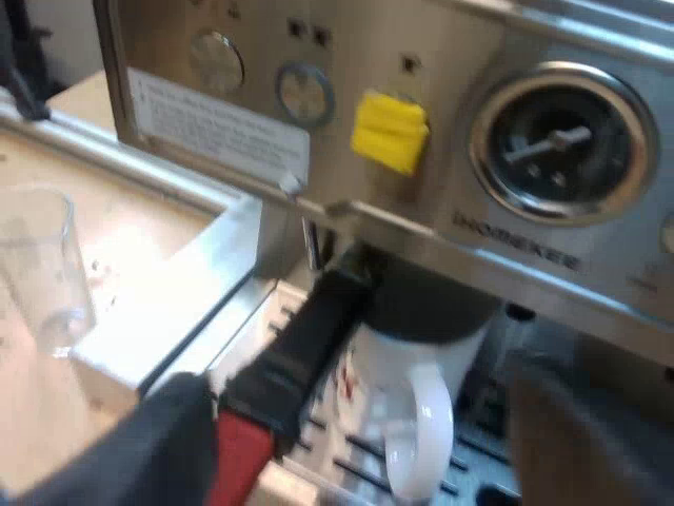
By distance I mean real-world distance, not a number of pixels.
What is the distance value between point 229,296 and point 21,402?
0.481 ft

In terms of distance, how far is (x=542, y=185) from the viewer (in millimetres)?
182

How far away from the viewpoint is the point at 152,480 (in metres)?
0.094

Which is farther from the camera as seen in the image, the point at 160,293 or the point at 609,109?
the point at 160,293

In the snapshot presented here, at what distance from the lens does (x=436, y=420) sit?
11.15 inches

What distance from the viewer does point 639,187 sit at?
17.0cm

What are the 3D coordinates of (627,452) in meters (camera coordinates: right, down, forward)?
(0.035, 0.023, 0.080)

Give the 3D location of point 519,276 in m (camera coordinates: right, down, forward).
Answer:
(0.055, 0.004, 0.205)

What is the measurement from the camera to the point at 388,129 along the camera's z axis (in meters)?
0.186

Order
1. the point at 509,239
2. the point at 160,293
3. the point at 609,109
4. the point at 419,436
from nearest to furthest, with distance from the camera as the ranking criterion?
the point at 609,109, the point at 509,239, the point at 419,436, the point at 160,293

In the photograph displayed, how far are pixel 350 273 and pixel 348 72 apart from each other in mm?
91

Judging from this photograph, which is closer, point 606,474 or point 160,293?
point 606,474

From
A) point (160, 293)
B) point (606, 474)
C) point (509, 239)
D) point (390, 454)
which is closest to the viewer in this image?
point (606, 474)

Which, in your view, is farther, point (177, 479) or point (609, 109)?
point (609, 109)

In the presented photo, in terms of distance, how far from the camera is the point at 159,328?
1.345 ft

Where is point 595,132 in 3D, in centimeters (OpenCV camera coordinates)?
(6.4, -3.4, 16.7)

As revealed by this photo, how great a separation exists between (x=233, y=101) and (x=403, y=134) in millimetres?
59

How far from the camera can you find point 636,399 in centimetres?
34.6

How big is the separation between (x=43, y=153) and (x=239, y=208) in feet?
0.748

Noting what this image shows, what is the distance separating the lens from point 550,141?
17.4cm

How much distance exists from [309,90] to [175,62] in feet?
0.159

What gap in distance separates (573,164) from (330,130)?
0.072 meters

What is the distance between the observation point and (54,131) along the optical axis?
588 millimetres
